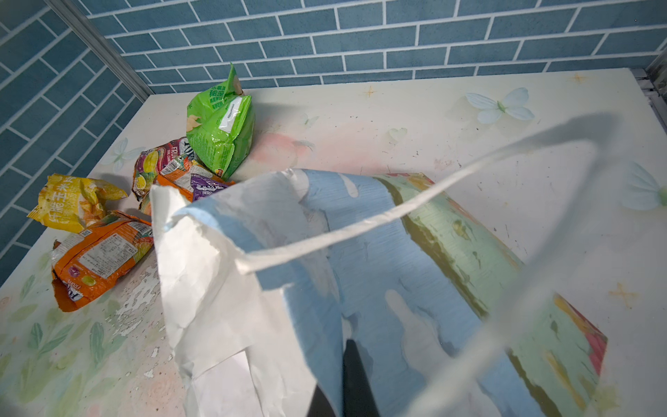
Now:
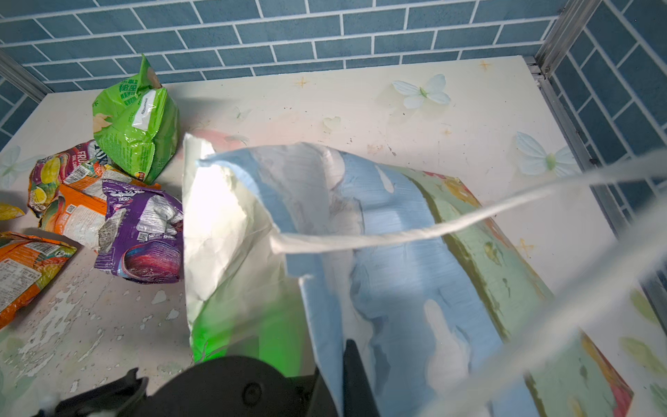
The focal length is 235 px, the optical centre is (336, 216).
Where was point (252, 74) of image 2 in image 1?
[321, 82]
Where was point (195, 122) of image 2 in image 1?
[267, 125]
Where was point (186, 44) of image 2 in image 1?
[266, 54]
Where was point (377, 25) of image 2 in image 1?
[455, 35]
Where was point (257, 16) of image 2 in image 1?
[334, 28]
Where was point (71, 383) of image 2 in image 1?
[152, 348]
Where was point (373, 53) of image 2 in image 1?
[446, 64]
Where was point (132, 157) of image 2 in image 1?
[215, 155]
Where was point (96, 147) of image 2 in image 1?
[185, 144]
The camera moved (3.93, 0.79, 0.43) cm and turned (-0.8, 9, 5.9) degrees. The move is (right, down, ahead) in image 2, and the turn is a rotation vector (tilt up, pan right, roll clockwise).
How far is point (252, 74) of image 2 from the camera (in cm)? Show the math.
In image 1: (321, 82)
Lens distortion: small, but non-square pixels can throw off triangulation
Depth by eye ~ 55.9 cm
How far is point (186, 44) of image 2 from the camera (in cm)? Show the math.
In image 1: (266, 54)
Lens distortion: small, but non-square pixels can throw off triangulation
Depth by eye ~ 50.7 cm
